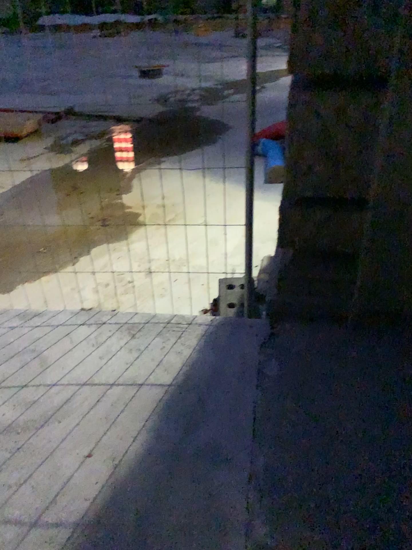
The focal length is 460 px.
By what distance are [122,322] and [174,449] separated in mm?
858

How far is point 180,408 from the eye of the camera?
1.86 m

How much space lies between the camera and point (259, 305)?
264cm

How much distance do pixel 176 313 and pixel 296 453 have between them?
1.40m

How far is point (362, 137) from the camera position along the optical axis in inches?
73.8

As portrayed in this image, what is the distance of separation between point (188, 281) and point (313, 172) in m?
1.32

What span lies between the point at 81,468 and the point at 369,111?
175 cm

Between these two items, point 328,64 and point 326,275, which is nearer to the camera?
point 328,64

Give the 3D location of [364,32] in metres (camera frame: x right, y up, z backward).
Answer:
(0.59, 0.88, -1.69)

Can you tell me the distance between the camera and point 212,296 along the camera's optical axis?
9.85 ft

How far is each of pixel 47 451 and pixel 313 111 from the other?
67.1 inches

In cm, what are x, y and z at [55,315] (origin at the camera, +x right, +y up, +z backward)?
(-82, -26, -250)

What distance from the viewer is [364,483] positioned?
152 cm

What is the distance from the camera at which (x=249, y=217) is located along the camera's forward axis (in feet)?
8.30

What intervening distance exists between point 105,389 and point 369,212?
4.59ft

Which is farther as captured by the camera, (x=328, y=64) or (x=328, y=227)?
(x=328, y=227)

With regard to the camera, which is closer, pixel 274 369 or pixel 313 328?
pixel 274 369

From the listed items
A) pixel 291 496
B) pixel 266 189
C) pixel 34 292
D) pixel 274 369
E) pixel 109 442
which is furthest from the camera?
pixel 266 189

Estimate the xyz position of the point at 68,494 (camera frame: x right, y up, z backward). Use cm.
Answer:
(-47, -77, -156)

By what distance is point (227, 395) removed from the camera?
190cm

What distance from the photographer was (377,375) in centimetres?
194

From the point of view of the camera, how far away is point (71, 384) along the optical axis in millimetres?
2020

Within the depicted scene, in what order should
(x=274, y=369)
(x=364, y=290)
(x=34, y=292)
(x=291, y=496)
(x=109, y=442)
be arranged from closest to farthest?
(x=291, y=496)
(x=109, y=442)
(x=274, y=369)
(x=364, y=290)
(x=34, y=292)
